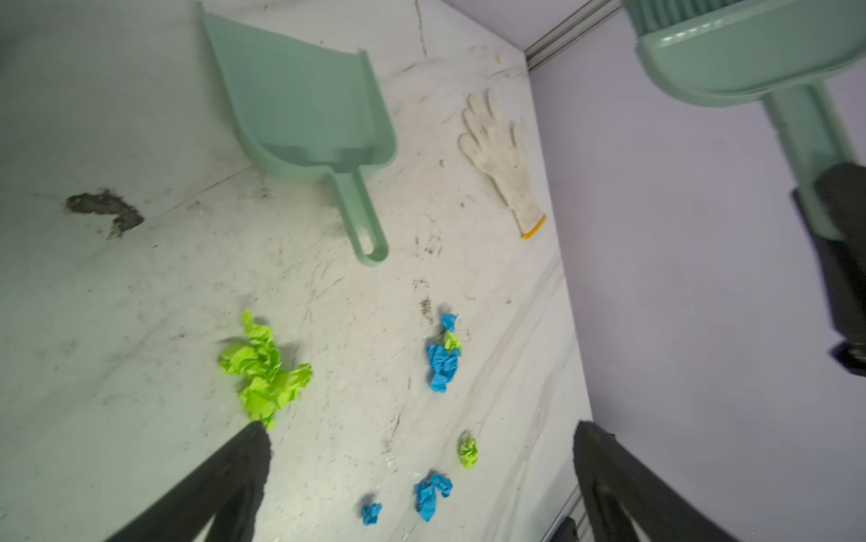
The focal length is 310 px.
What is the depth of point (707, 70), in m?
0.170
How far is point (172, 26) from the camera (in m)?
0.215
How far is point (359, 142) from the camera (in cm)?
30.6
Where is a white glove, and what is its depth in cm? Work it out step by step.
Pixel: (499, 154)
Edge pixels: (466, 104), (543, 222)
Span in pixels = sqrt((543 - 466)^2 + (222 - 104)^2) = 141 px
Physical span ≈ 21.3 cm
Distance from the camera = focal length * physical span / span in pixels = 310 * 21.3 / 141 = 46.8 cm
